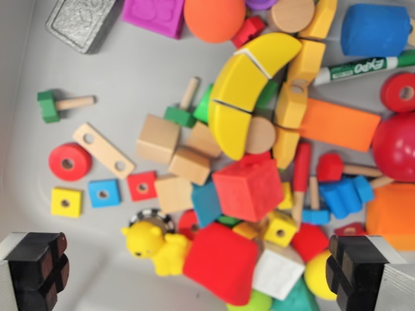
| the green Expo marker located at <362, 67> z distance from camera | 38.3 centimeters |
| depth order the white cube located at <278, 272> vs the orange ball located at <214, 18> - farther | the white cube |
